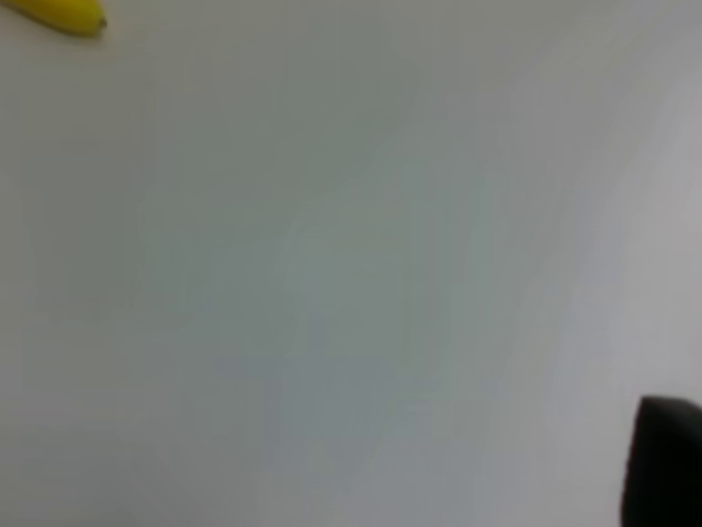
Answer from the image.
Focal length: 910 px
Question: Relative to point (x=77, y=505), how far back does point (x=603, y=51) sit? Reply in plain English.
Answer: That's about 0.162 m.

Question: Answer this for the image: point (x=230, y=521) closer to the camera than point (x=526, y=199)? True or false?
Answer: True

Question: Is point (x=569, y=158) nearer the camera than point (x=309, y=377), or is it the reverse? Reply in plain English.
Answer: Point (x=309, y=377), it seems.

